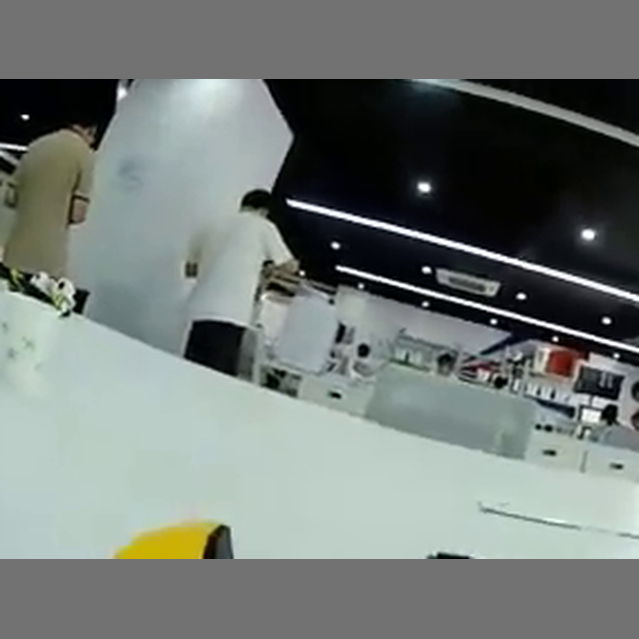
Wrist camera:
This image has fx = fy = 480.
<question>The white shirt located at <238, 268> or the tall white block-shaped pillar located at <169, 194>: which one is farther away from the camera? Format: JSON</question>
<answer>{"estimate": "tall white block-shaped pillar"}</answer>
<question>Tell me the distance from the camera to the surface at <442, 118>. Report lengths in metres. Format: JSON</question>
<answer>{"estimate_m": 3.51}</answer>
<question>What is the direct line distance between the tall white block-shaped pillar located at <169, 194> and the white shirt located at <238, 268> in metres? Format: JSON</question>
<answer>{"estimate_m": 0.96}</answer>
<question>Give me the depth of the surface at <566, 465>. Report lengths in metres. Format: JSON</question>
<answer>{"estimate_m": 2.20}</answer>
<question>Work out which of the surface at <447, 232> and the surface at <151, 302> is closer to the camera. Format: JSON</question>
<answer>{"estimate": "surface at <151, 302>"}</answer>
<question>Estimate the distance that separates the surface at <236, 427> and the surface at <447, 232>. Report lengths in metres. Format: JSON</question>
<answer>{"estimate_m": 4.97}</answer>
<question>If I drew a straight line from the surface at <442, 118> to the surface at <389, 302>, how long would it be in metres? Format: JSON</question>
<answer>{"estimate_m": 2.50}</answer>
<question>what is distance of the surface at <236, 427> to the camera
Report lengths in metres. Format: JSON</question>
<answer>{"estimate_m": 0.65}</answer>
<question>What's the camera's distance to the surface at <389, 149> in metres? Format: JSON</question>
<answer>{"estimate_m": 4.24}</answer>
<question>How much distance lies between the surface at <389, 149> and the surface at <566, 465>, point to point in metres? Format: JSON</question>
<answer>{"estimate_m": 3.23}</answer>
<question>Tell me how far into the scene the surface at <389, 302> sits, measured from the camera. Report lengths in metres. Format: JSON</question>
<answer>{"estimate_m": 5.56}</answer>
